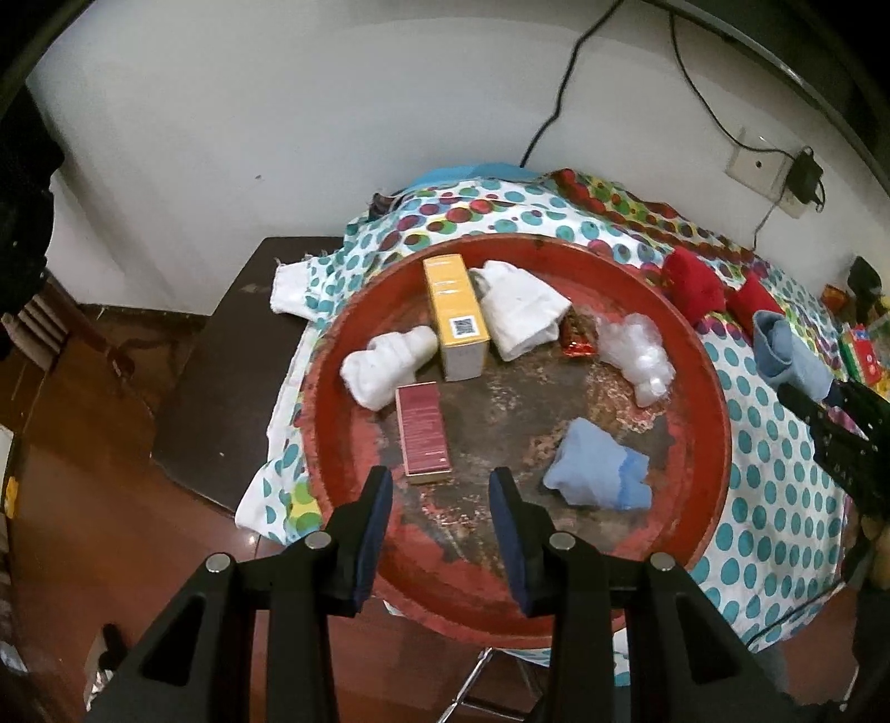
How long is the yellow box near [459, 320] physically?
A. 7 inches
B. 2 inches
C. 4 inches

C.

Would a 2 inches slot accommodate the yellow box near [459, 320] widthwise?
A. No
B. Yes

B.

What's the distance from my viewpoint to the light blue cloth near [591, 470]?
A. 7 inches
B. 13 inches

A.

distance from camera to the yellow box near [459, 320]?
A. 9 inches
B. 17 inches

A.

